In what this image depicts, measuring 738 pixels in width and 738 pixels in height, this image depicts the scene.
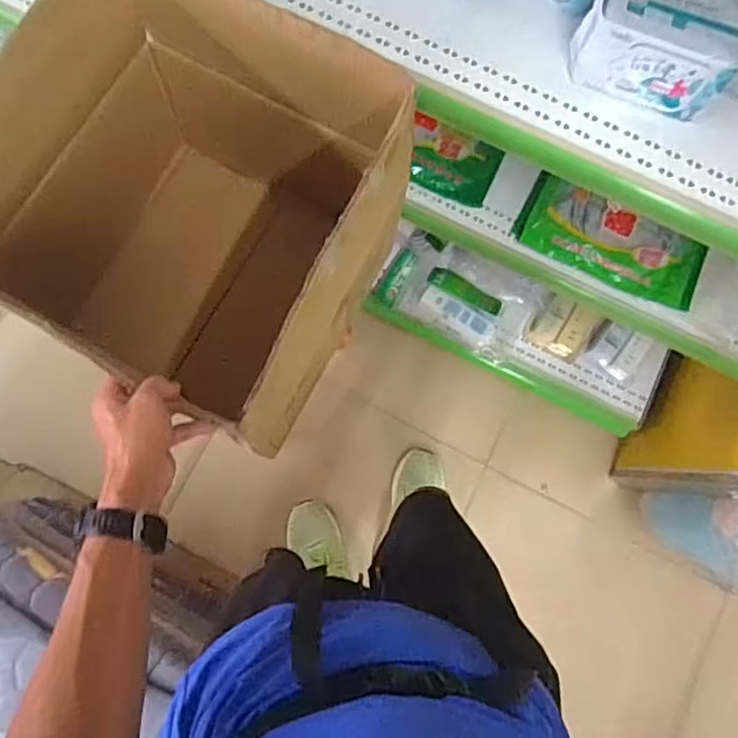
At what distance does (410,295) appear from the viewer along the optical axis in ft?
4.451

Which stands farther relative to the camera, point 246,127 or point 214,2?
point 246,127

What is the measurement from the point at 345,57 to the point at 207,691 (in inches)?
24.54

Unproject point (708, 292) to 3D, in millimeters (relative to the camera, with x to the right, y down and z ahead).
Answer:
(540, -125, 1019)

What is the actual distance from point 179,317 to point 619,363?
89.4 centimetres

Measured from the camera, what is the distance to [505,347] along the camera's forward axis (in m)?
1.357

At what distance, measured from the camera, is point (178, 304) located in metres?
1.130

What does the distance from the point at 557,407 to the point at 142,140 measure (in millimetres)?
1017

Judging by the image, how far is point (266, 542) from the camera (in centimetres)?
144.8

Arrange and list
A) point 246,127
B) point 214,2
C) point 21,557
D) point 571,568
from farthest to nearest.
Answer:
point 571,568 → point 246,127 → point 21,557 → point 214,2

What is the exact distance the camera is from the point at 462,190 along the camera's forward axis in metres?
0.996

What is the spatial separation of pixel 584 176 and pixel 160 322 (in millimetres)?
750

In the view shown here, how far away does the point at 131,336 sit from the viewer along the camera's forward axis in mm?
1082

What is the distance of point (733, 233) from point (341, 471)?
38.13 inches

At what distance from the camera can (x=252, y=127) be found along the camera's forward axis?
3.749 feet

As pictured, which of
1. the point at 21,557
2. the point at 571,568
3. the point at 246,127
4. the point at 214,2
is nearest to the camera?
the point at 214,2

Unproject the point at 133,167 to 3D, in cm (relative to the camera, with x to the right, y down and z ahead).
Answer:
(-38.1, -32.6, 98.2)

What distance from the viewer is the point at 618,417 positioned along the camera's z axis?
4.538 ft

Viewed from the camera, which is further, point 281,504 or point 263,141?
point 281,504

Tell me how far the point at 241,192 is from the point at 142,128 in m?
0.287

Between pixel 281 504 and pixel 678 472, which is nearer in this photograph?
pixel 678 472

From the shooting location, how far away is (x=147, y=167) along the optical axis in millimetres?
998

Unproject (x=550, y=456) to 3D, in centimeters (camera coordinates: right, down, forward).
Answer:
(41.4, 19.5, 148.9)
